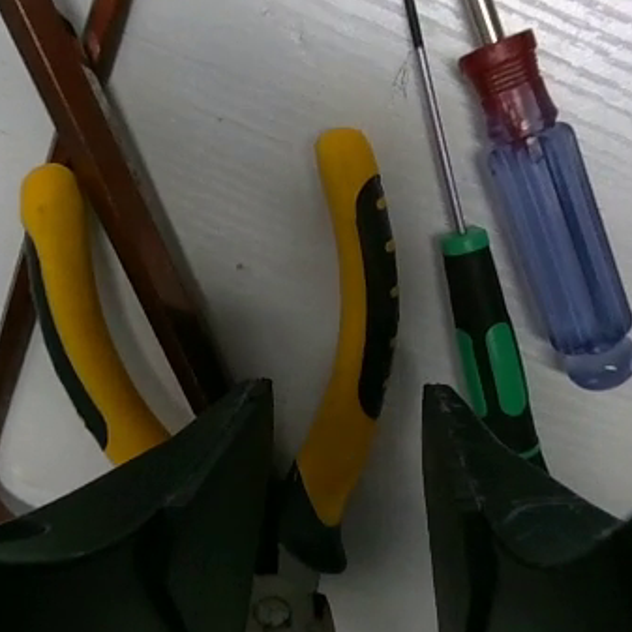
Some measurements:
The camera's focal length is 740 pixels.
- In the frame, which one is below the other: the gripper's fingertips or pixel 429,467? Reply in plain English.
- Pixel 429,467 appears below the gripper's fingertips in the frame.
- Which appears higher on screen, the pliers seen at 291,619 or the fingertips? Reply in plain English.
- The fingertips are higher in the picture.
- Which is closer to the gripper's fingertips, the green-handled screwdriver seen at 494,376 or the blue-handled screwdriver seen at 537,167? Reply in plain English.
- The green-handled screwdriver.
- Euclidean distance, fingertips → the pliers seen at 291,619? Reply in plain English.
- 5.7 cm.
